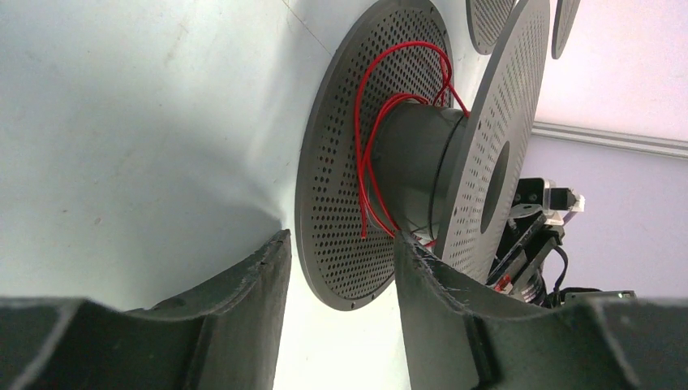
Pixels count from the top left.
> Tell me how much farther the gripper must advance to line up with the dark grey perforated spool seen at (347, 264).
2.0 centimetres.
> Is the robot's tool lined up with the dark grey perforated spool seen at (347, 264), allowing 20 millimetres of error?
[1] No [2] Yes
[1]
